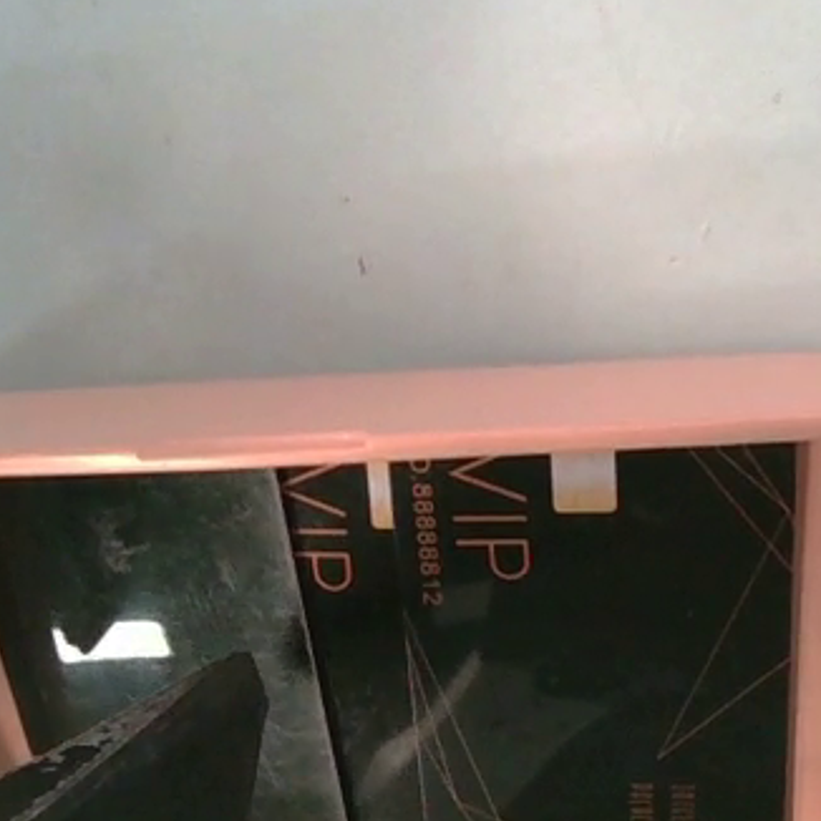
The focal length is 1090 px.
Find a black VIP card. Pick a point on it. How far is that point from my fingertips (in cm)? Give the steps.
Where the fingertips would meet: pixel (551, 678), depth ≈ 14.9 cm
Black VIP card: pixel (550, 635), depth ≈ 15.5 cm
Forward = object depth − fingertip depth = 15.5 − 14.9 = 0.6 cm
Right of the fingertips ≈ 0.0 cm
Down from the fingertips ≈ -0.5 cm
Total distance = √(forward² + right² + down²) = √(0.6² + 0.0² + (-0.5)²) = 0.8 cm
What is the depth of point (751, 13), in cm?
12.8
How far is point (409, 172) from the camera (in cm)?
14.1
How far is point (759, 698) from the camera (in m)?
0.155
